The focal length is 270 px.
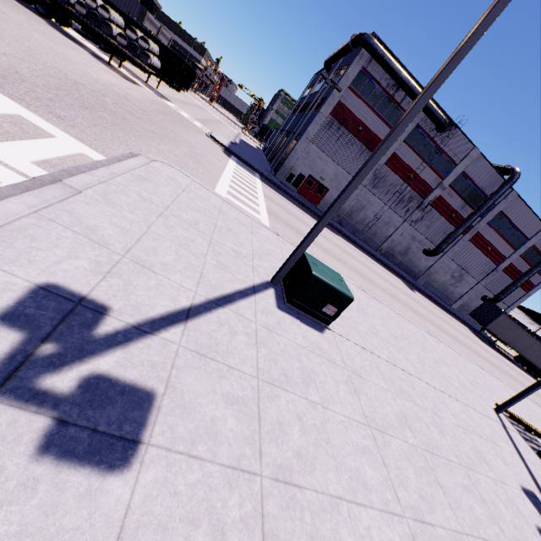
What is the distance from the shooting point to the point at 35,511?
178 centimetres

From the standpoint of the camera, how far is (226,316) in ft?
15.3

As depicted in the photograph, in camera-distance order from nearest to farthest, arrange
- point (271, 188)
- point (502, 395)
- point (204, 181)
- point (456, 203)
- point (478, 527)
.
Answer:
point (478, 527), point (204, 181), point (502, 395), point (271, 188), point (456, 203)

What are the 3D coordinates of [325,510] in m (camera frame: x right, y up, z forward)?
(0.61, -2.68, 3.01)

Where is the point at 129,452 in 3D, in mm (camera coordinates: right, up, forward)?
(-1213, -1570, 2332)

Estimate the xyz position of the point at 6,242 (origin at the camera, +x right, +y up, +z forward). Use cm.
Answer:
(-310, 33, 318)

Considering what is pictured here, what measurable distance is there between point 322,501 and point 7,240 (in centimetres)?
477

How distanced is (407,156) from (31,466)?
34862 millimetres

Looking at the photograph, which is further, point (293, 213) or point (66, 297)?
point (293, 213)

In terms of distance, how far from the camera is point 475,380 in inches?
489

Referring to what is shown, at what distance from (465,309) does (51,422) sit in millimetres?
49475

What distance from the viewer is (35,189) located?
13.7 feet

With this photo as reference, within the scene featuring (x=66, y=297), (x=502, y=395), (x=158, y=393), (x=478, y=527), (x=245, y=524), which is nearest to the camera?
(x=245, y=524)

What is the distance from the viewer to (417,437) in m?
5.46

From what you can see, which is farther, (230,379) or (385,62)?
(385,62)

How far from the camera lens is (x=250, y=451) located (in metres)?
3.02

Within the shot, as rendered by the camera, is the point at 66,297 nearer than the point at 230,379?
Yes

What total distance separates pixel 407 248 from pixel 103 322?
3744 centimetres

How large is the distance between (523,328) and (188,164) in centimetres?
4139

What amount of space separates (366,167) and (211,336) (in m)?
4.57

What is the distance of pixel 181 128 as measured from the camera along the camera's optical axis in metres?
18.1

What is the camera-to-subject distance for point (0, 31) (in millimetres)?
10273

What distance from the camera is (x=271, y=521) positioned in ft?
8.51
